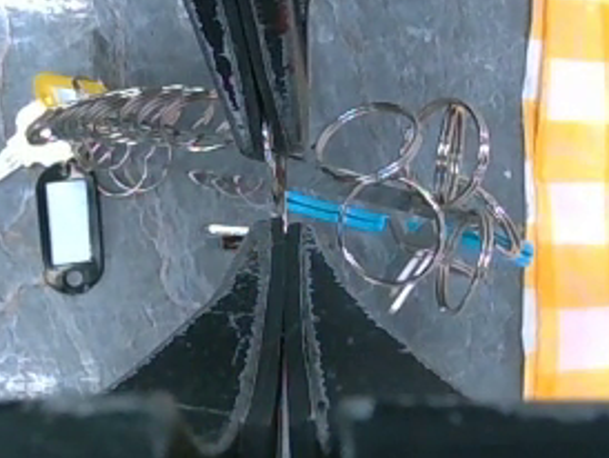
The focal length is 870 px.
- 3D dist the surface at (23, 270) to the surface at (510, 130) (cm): 19.6
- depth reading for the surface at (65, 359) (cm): 32.1
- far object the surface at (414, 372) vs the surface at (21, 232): surface at (21, 232)
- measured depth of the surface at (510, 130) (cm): 35.2
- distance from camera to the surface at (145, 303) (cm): 32.6
